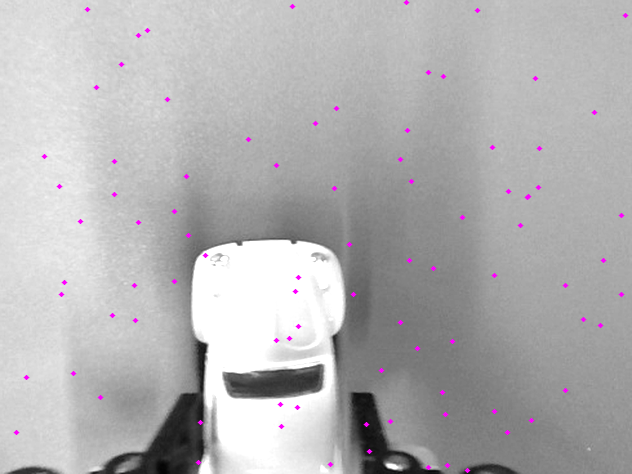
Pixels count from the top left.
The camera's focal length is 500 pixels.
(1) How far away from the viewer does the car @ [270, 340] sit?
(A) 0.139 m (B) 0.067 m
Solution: A
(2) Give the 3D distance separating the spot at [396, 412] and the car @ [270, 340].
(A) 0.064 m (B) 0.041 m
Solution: A
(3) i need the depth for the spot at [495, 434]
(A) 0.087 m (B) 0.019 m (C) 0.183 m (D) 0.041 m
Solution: C
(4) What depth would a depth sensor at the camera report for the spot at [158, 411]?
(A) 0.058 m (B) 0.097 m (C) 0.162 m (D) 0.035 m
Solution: C
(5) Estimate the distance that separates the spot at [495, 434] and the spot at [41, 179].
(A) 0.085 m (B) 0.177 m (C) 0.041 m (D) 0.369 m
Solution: B
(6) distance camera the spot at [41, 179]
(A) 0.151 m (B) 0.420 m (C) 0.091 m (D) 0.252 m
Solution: A
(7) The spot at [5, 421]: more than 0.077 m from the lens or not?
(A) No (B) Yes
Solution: B
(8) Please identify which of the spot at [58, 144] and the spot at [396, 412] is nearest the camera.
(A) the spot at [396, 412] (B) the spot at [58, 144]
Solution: B
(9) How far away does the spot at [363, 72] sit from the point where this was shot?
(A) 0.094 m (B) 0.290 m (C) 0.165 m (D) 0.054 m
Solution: C
